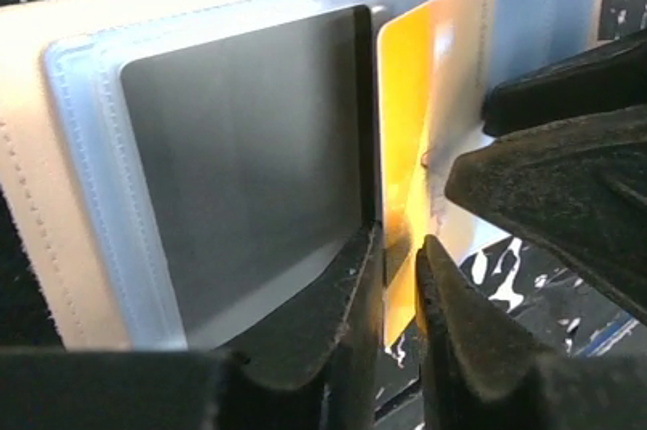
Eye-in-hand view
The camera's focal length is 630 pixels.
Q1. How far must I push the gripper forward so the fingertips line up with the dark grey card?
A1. 9 mm

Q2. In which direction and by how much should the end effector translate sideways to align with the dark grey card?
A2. left: 31 mm

